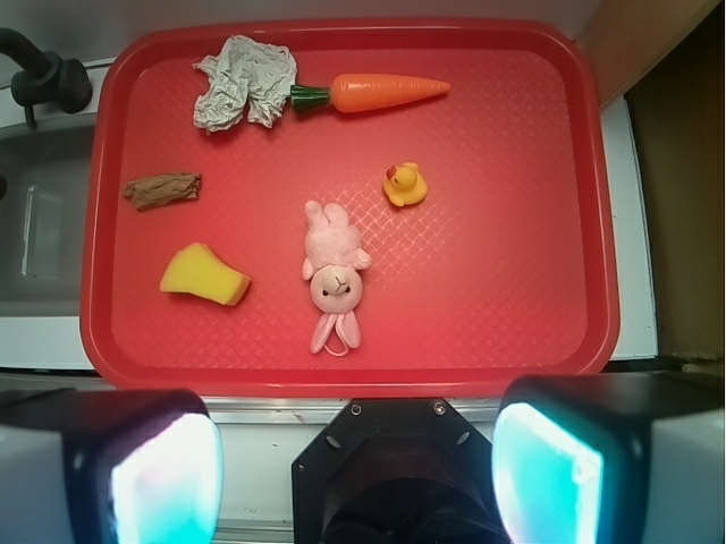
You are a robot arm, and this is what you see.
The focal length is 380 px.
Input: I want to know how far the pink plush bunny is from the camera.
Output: 25.5 cm
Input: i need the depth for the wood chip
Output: 28.7 cm
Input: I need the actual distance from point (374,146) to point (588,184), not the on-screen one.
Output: 17.2 cm
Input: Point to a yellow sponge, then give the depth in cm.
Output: (204,275), 26.4 cm
